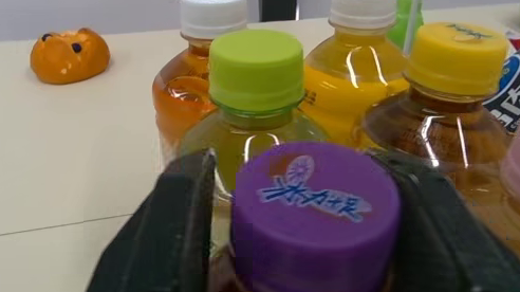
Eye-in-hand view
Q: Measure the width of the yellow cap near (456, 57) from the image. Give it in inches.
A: 1.0 inches
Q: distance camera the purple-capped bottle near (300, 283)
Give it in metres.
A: 0.067 metres
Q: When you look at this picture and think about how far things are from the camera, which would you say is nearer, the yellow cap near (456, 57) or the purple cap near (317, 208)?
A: the purple cap
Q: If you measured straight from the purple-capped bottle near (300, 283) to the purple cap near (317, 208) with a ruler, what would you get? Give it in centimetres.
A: 1.2 centimetres
